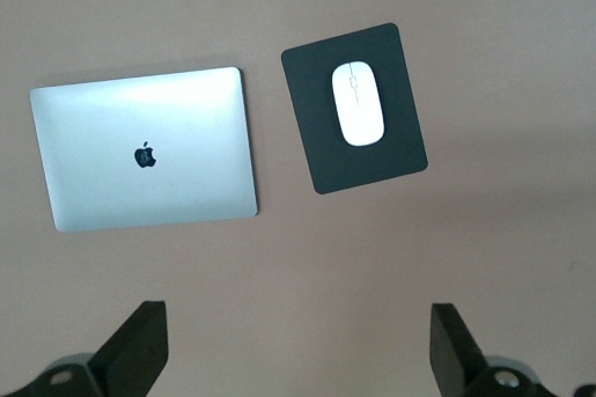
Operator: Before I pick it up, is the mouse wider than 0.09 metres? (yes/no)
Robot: no
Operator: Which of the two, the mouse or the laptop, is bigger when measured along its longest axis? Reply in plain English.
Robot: In actual size, the bigger of the laptop and the mouse is the laptop.
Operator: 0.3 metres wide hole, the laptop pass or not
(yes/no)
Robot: yes
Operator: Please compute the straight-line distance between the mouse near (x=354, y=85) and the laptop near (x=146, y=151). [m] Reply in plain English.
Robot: The segment joining the mouse near (x=354, y=85) and the laptop near (x=146, y=151) has a length of 0.307 metres.
